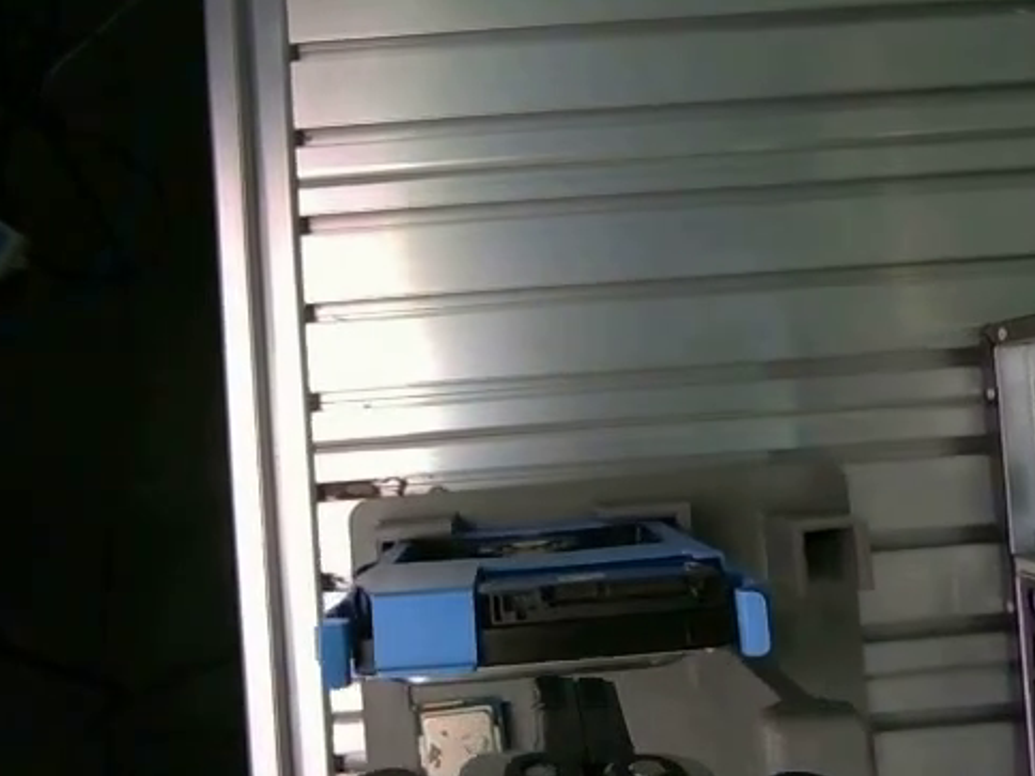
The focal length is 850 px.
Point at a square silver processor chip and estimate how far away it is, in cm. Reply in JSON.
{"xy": [460, 730], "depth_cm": 34.9}
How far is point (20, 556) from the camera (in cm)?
118.8
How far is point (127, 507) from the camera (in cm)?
119.5
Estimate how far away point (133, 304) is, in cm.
121.3
